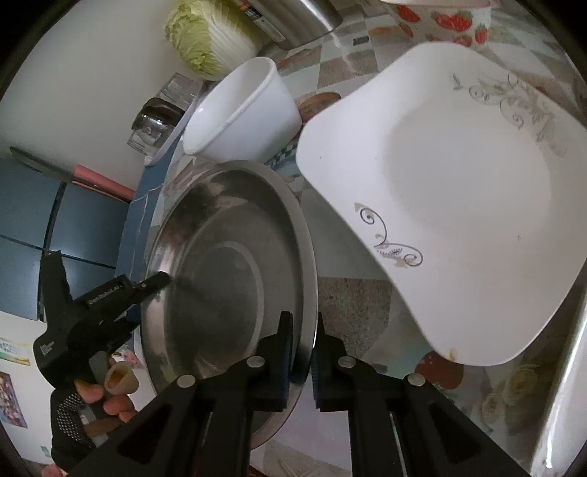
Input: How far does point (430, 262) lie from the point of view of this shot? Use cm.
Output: around 9.0 cm
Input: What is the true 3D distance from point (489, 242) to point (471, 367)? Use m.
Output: around 0.062 m
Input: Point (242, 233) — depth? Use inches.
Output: around 7.0 in
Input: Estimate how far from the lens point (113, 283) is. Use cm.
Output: around 14.7 cm
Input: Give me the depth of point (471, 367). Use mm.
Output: around 77 mm
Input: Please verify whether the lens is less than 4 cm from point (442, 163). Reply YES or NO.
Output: NO
